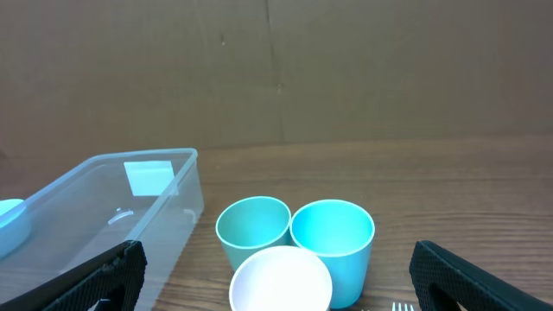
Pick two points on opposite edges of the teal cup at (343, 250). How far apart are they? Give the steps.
Real span ≈ 8.8 cm
Edges: (315, 201), (363, 283)
Span in the image = sqrt((363 - 315)^2 + (283 - 201)^2) = 95 px
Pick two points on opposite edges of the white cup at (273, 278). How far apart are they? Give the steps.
Real span ≈ 7.4 cm
Edges: (232, 278), (330, 278)
Span in the image = 330 - 232 = 98 px
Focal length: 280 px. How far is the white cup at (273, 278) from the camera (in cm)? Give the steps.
Depth = focal length * real span / span in the image = 280 * 7.4 / 98 = 21.1 cm
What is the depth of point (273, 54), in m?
0.553
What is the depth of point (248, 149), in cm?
64.9
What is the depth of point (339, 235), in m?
0.294
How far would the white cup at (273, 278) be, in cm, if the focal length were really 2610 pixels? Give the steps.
Depth = focal length * real span / span in the image = 2610 * 7.4 / 98 = 197.1 cm
